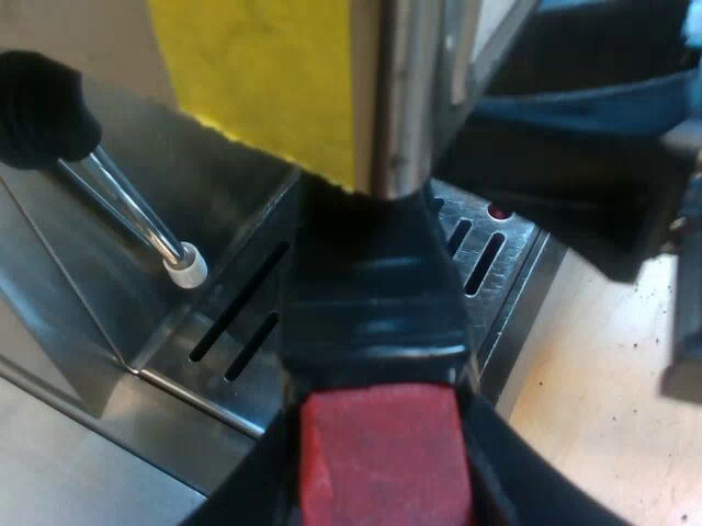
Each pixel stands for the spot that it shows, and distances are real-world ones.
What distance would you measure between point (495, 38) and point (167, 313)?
0.20 m

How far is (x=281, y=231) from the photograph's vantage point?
0.29m

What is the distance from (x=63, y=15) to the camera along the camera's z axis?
0.09 m

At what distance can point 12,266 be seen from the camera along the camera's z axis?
18.8 cm

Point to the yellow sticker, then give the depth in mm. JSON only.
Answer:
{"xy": [263, 77], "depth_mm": 74}

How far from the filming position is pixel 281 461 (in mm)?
88

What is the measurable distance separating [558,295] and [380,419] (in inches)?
10.66

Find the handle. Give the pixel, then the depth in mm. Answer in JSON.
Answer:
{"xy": [373, 307], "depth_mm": 93}

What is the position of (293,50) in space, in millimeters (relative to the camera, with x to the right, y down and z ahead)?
(-7, -24, 69)

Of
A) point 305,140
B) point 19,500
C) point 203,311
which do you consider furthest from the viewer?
point 203,311

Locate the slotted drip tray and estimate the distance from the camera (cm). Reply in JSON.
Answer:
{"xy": [488, 247], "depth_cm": 28.5}

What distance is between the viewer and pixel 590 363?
12.54 inches

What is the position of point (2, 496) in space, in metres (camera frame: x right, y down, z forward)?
(-0.121, 0.074, 0.228)

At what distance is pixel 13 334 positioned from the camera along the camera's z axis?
8.46 inches

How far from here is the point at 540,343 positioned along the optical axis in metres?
0.32

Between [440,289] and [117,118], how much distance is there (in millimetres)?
133

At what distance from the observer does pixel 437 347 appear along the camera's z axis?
0.09 metres

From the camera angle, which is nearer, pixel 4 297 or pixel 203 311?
pixel 4 297

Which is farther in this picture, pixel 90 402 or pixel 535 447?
pixel 90 402

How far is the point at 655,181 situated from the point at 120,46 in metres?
0.11

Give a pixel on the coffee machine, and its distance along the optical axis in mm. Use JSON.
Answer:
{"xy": [66, 329], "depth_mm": 216}
